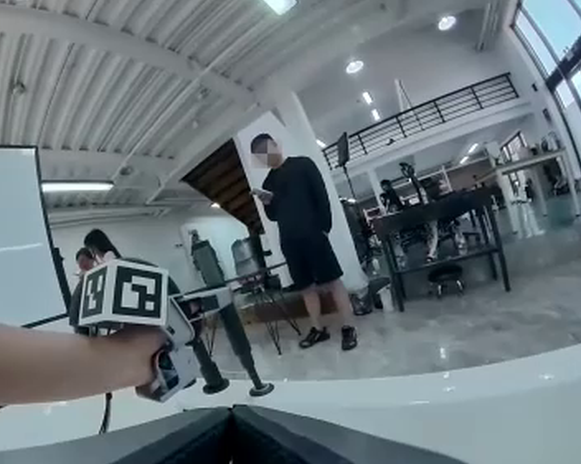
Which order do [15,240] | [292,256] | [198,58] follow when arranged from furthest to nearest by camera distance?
[198,58] > [292,256] > [15,240]

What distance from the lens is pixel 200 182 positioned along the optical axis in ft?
14.777

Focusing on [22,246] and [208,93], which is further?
[208,93]

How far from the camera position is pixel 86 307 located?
19.6cm

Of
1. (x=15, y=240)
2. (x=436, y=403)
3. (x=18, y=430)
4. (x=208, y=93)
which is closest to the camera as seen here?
(x=436, y=403)

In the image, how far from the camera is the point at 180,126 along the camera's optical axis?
3.195 metres

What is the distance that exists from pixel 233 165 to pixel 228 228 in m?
1.933

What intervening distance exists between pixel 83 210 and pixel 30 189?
352.5 centimetres

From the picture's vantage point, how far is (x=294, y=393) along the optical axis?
13.00 inches

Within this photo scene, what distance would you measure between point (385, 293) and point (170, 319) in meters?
2.400

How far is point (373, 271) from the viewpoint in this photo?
9.227 feet

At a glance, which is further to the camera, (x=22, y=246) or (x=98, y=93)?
(x=98, y=93)

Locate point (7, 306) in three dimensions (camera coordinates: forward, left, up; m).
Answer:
(0.560, 1.105, -0.241)

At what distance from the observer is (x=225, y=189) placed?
4699 millimetres

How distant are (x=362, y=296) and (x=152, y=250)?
385.9 centimetres

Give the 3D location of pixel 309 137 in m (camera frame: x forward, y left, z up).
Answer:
(2.946, -0.239, 1.092)

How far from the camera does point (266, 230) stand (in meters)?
3.391

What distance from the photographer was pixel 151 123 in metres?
2.837

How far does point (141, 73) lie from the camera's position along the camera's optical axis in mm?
2067

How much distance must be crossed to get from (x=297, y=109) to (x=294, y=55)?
65.8 centimetres

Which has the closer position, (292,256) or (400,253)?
(292,256)

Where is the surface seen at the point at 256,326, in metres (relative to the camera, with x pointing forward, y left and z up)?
(3.159, 0.427, -1.256)

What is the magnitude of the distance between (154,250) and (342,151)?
3707 millimetres
